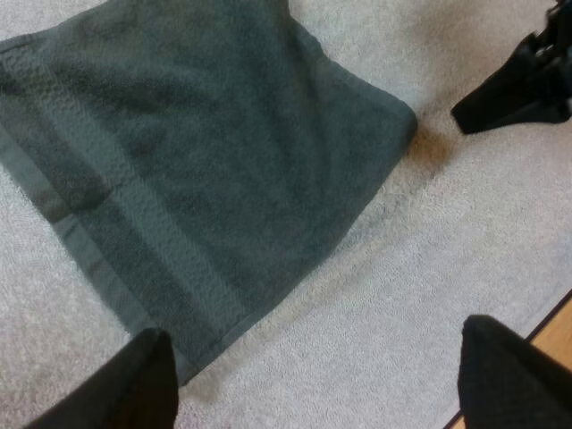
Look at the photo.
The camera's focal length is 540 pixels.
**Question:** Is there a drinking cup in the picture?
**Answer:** No, there isn't one.

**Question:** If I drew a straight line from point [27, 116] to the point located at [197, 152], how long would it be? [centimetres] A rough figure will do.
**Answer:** 13

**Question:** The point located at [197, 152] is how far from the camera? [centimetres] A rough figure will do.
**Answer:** 43

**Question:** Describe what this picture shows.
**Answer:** A dark grey-green cloth lies partly folded on a pale, textured fabric surface, with black gripper parts at the bottom corners, another black object at the upper right and a strip of wood-coloured surface at the lower right.

